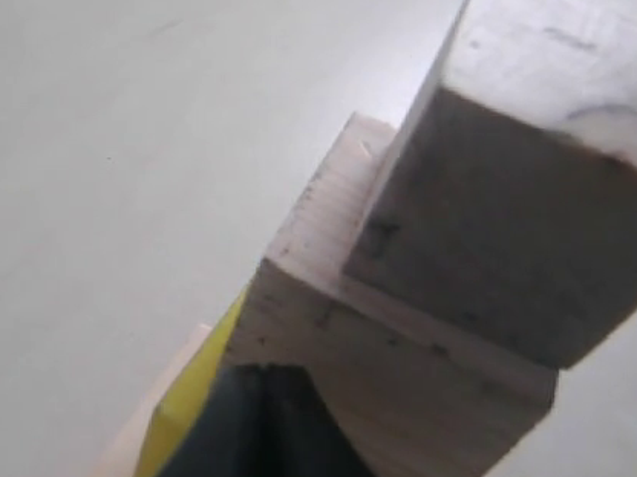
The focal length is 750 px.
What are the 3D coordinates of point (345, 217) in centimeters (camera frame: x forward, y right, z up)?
(12.2, 0.4, 0.3)

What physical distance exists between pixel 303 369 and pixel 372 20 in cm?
48.5

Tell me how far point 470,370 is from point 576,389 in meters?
0.298

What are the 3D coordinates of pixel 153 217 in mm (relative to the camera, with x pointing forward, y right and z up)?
(373, -83, 10)

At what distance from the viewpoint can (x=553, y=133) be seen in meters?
0.091

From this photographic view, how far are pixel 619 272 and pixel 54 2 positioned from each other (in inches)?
17.49

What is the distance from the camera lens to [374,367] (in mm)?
116

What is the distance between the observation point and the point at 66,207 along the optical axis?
360 mm

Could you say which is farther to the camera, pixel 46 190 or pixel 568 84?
pixel 46 190

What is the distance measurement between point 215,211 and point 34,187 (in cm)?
9.0

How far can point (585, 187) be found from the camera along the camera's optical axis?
9.3 centimetres

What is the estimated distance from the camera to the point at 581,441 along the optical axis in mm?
364

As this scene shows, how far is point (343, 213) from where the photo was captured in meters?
0.122

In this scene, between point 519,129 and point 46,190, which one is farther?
point 46,190

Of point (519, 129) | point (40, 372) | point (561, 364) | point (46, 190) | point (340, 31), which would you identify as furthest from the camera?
point (340, 31)

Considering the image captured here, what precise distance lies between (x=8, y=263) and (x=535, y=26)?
0.281 metres

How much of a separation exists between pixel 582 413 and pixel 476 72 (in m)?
0.317

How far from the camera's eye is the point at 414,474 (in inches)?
5.07

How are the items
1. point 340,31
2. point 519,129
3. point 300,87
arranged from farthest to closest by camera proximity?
point 340,31
point 300,87
point 519,129

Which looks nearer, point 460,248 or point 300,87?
point 460,248

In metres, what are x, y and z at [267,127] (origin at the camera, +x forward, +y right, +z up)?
(0.445, -0.031, 0.066)

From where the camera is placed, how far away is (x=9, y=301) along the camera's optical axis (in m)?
0.317

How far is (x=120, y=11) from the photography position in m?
0.478
